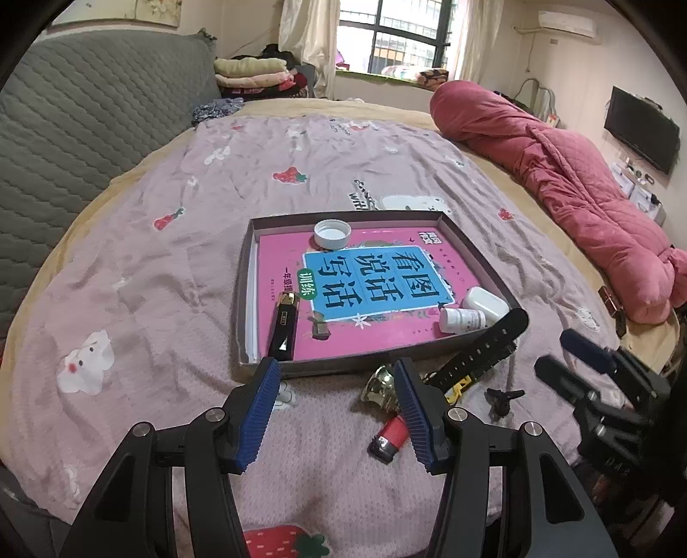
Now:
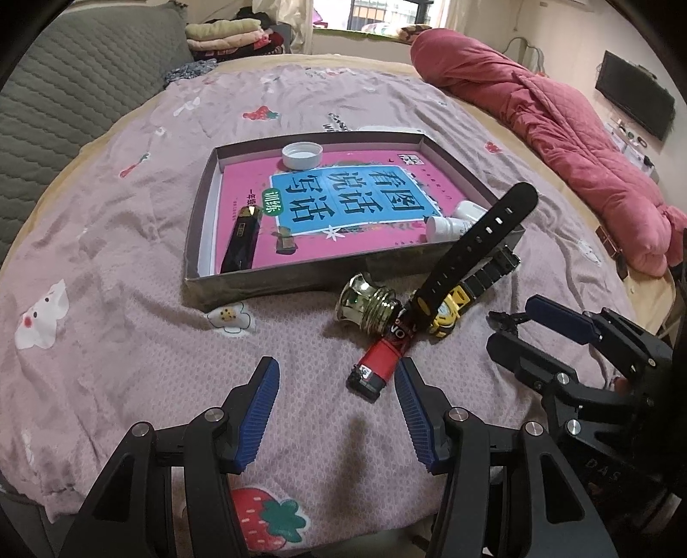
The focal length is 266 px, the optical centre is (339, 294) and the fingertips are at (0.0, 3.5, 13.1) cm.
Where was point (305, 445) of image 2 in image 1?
[335, 495]
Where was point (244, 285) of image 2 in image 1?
[288, 370]
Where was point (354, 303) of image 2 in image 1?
[378, 390]
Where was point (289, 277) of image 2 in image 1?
[325, 367]
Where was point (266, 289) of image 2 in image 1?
[305, 373]
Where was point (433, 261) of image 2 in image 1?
[444, 348]
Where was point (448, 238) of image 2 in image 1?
[457, 329]
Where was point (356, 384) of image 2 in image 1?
[376, 451]
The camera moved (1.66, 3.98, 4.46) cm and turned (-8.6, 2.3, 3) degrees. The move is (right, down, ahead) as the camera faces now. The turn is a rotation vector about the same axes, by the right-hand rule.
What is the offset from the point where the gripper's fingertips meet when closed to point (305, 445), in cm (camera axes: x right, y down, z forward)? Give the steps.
Match in image 1: (335, 495)
Lens distortion: too large to triangulate
Depth ≈ 13.7 cm
Right of the camera ≈ -2.0 cm
Down from the camera ≈ 8.8 cm
From the fingertips = (right, down, depth) - fingertips = (-2.0, 8.8, 13.7) - (0.0, 3.5, 13.1) = (-2.0, 5.3, 0.6) cm
Between the fingers? no
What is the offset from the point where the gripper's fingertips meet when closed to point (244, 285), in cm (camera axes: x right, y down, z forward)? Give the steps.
Match in image 1: (288, 370)
Lens distortion: too large to triangulate
Depth ≈ 17.2 cm
Right of the camera ≈ -6.4 cm
Down from the camera ≈ -0.6 cm
From the fingertips = (right, down, depth) - fingertips = (-6.4, -0.6, 17.2) - (0.0, 3.5, 13.1) = (-6.4, -4.1, 4.1) cm
Between the fingers? no
